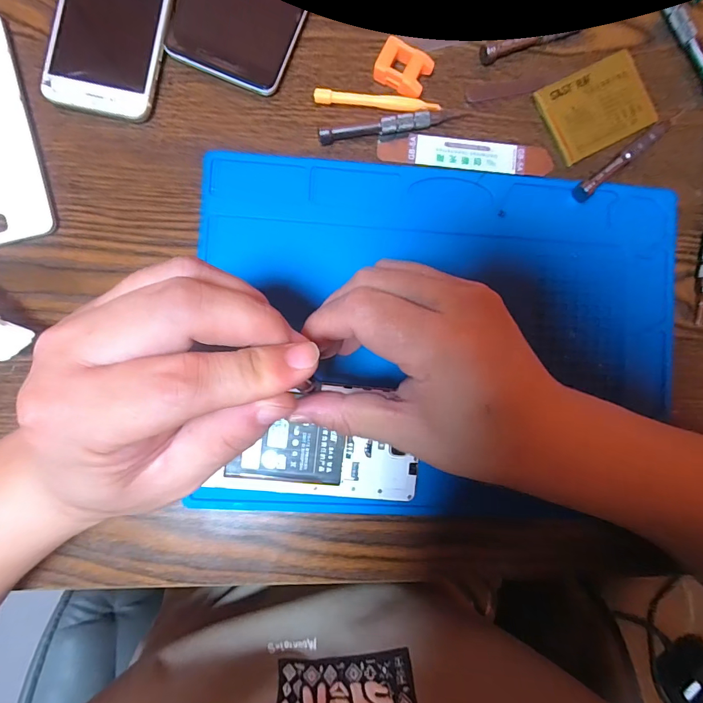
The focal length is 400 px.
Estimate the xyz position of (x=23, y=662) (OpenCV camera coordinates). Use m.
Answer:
(-0.340, 0.322, 0.411)

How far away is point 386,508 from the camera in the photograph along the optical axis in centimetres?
25.7

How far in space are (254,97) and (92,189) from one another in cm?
12.1

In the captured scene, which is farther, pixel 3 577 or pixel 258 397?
pixel 3 577

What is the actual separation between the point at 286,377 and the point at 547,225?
0.754ft

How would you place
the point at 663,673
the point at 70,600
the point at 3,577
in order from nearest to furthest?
the point at 3,577 → the point at 70,600 → the point at 663,673

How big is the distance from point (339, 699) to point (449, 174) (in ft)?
1.158

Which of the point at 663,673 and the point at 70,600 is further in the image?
the point at 663,673

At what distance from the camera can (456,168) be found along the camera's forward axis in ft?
0.880

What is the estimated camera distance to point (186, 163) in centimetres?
25.8

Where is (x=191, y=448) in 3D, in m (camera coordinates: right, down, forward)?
(-0.059, 0.036, 0.147)

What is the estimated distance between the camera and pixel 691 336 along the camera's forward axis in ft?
0.914

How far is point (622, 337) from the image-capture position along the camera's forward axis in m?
0.273

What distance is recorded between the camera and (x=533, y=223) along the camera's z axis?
272 millimetres

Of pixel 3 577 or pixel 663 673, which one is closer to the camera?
pixel 3 577

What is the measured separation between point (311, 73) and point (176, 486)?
0.266m

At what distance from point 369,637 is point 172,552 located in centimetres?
15.2

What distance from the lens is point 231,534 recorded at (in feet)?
0.839

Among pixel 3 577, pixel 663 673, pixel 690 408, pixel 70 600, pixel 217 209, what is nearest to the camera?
pixel 3 577

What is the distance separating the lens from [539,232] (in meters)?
0.272

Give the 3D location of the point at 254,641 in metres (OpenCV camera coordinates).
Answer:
(-0.069, 0.207, 0.284)

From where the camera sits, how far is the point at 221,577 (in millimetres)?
255

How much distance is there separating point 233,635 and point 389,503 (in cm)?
15.5
